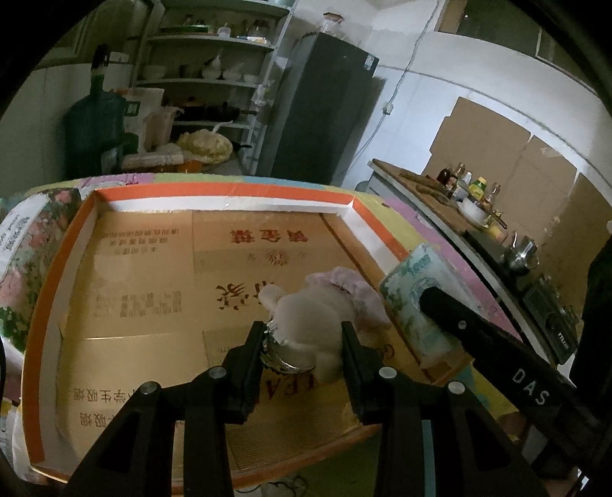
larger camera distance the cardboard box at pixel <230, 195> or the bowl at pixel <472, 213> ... the bowl
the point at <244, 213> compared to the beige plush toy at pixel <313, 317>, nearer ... the beige plush toy at pixel <313, 317>
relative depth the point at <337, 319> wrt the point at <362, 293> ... -1.1in
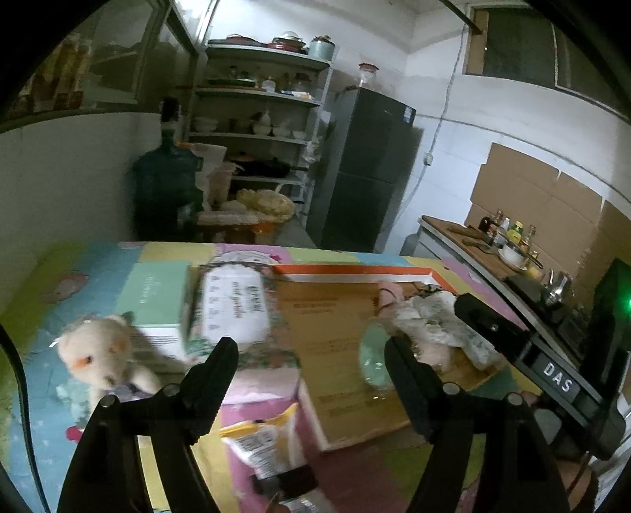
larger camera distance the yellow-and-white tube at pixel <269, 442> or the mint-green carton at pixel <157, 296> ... the mint-green carton
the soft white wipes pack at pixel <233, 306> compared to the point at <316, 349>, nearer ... the soft white wipes pack at pixel <233, 306>
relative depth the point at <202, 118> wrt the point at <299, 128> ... -18.2in
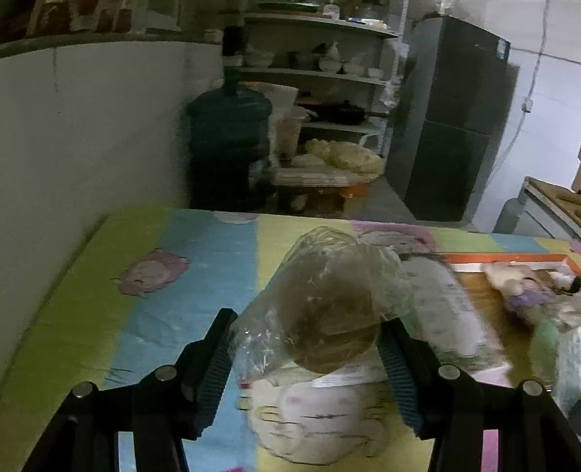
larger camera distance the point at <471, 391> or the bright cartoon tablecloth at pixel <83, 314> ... the bright cartoon tablecloth at pixel <83, 314>
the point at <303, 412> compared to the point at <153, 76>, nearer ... the point at <303, 412>
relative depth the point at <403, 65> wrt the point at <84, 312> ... 62.8in
